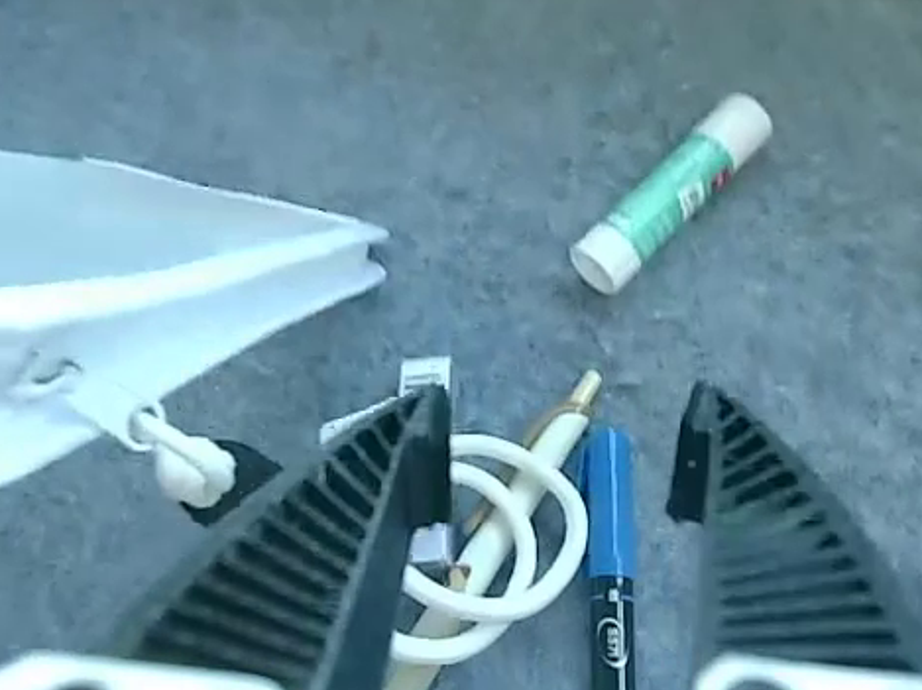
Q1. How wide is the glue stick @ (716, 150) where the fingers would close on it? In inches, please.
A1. A grasp on the glue stick @ (716, 150) requires a jaw opening of about 0.7 in.

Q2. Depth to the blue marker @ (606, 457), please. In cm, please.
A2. The estimated depth of the blue marker @ (606, 457) from the camera is 24.3 cm.

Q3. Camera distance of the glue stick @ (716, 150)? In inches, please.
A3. The glue stick @ (716, 150) appears at a camera distance of 11.5 in.

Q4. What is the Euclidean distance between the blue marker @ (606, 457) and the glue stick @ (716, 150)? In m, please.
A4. The vector from the blue marker @ (606, 457) to the glue stick @ (716, 150) has a length of 0.110 m.

